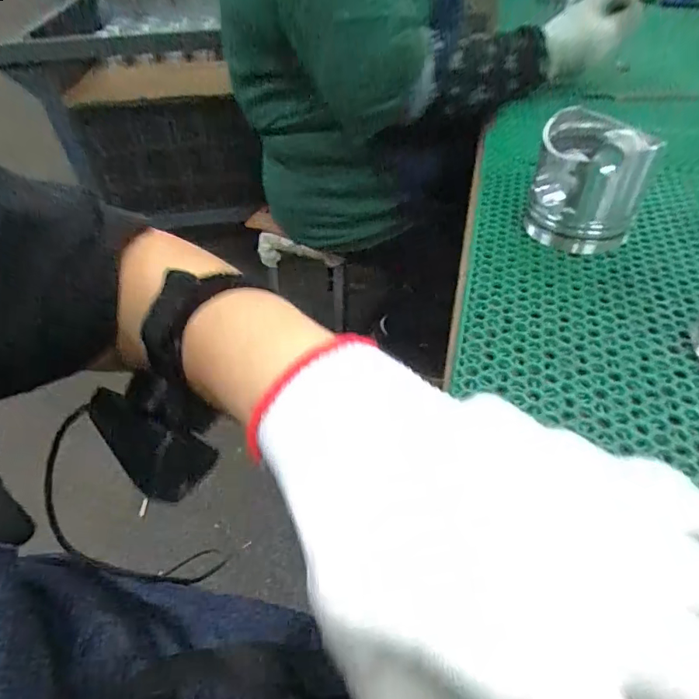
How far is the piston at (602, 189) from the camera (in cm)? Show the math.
Opposite edges: (611, 116), (557, 250)
Real span ≈ 12.9 cm
Span in pixels = √((611 − 557)² + (250 − 116)²) = 144 px
Focal length ≈ 470 px
Depth = focal length × real span ÷ span in pixels = 470 × 12.9 ÷ 144 = 42.1 cm
